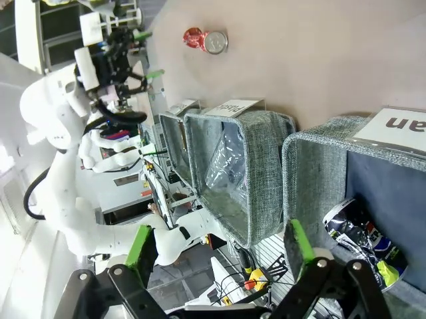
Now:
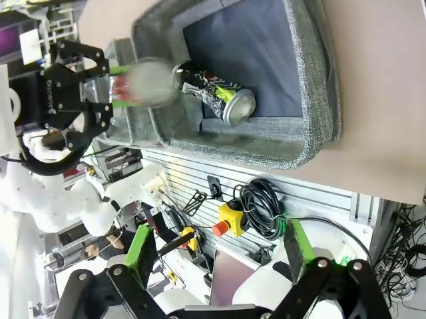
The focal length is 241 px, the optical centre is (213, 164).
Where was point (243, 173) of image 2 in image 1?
hidden
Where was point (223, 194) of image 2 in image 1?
hidden
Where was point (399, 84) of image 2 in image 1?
out of view
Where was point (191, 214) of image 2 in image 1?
[275, 279]
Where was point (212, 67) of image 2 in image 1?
[371, 211]
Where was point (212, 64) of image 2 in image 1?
[373, 208]
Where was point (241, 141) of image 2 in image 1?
hidden
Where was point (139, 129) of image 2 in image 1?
[259, 237]
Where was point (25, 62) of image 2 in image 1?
[85, 44]
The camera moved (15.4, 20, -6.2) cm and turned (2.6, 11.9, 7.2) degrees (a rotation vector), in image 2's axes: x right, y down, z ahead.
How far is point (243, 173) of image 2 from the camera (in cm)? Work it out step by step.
In image 1: hidden, so can't triangulate
Estimated depth ≈ 63.6 cm
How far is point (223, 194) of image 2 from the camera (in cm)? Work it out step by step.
In image 1: hidden, so can't triangulate
Estimated depth ≈ 74.7 cm
